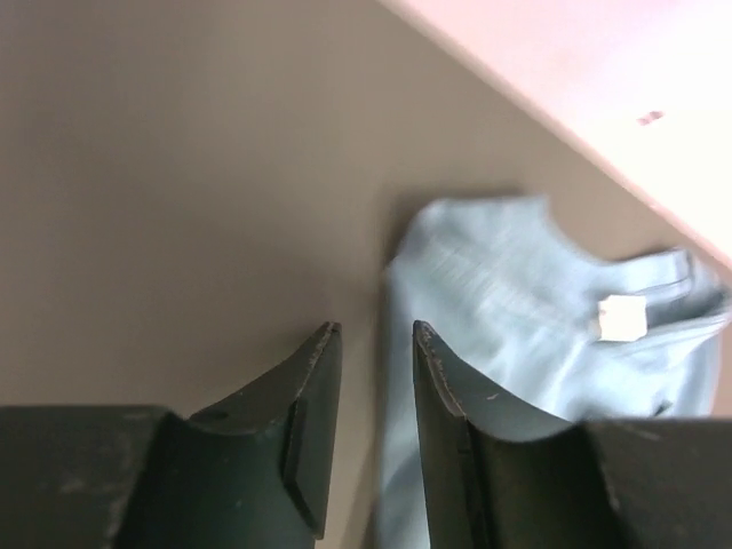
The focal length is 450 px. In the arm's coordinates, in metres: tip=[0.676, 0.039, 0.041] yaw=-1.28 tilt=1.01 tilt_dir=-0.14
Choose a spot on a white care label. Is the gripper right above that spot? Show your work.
White care label: at (621, 313)
Spot straight below the gripper: (364, 330)
Offset right in the picture ≈ 0.142 m
Offset up in the picture ≈ 0.000 m
Picture right, in the arm's axes = (cos(yaw), sin(yaw)) = (cos(-1.28), sin(-1.28)) = (0.287, -0.958)
Picture up, in the arm's axes = (-sin(yaw), cos(yaw)) = (0.958, 0.287)
Move = offset right · picture right + offset up · picture up = 0.142 · (0.287, -0.958) + 0.000 · (0.958, 0.287) = (0.041, -0.136) m
Goal = tip + move = (0.676, 0.039) + (0.041, -0.136) = (0.717, -0.097) m
Length of the move = √(0.041² + (-0.136)²) = 0.142 m
Lined up (within 0.02 m)? 0.142 ≥ 0.02, so no
